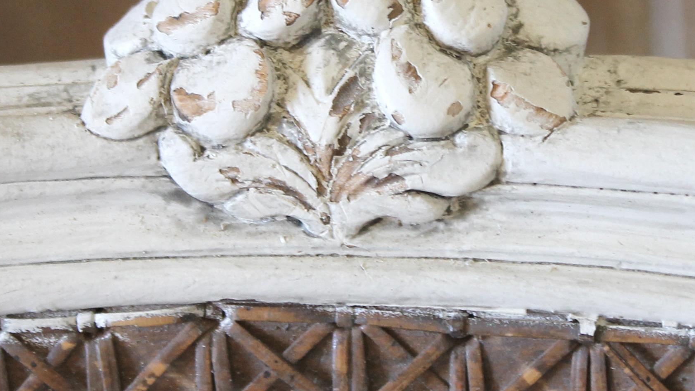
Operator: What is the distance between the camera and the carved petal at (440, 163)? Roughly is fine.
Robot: 176 millimetres.
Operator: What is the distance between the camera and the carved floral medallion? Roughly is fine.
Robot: 177 millimetres.
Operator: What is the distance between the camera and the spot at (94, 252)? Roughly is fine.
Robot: 185 millimetres.
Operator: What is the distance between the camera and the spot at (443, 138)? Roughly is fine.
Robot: 176 millimetres.
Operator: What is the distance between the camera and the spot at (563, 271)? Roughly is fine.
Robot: 179 millimetres.
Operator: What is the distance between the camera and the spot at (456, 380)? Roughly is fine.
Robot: 184 millimetres.
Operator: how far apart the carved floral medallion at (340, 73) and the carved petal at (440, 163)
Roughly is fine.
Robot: 17 millimetres.
